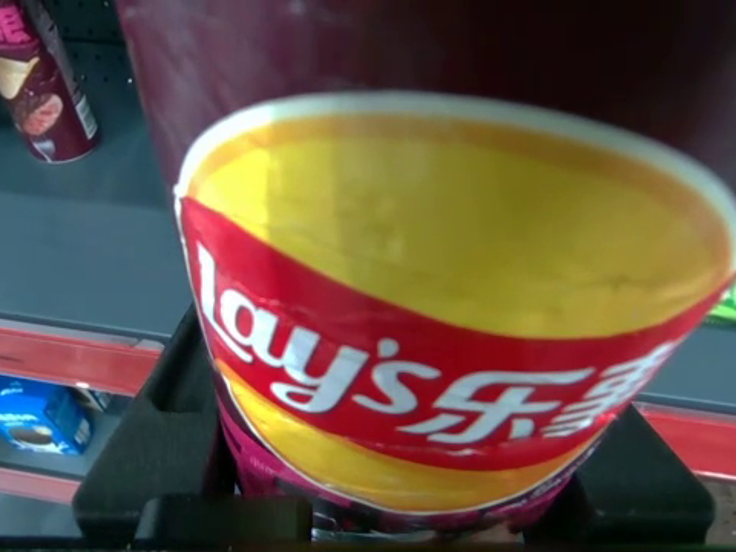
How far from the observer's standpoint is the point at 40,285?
1.172 feet

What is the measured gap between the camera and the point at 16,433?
0.622 metres

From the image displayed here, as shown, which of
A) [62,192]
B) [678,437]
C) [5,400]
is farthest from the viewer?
[5,400]

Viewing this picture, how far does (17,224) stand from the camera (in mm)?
391

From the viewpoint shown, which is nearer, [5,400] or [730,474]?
[730,474]

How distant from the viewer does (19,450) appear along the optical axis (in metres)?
0.659

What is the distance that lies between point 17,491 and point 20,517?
0.362 m

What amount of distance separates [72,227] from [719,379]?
0.486 meters

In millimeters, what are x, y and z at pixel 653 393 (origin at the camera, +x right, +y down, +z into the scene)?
(182, 75, 333)

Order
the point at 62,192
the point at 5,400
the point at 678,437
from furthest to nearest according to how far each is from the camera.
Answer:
the point at 5,400 → the point at 62,192 → the point at 678,437

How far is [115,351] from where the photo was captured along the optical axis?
13.36 inches

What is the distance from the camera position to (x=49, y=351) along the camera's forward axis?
13.57 inches

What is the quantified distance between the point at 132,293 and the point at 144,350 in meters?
0.047

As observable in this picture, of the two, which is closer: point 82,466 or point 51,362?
point 51,362

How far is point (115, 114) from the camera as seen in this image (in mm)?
481

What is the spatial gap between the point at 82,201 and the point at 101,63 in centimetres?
17.8

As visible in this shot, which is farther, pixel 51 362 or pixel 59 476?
pixel 59 476

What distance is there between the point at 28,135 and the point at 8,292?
0.157m

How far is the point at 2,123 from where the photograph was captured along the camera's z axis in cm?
47.0

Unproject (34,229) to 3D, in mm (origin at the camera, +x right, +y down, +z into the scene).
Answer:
(-274, -39, 389)

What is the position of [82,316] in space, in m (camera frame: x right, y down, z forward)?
(-0.206, 0.029, 0.344)

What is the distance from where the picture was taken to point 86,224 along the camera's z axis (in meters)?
0.394

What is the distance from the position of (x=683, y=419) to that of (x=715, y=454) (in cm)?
3.9
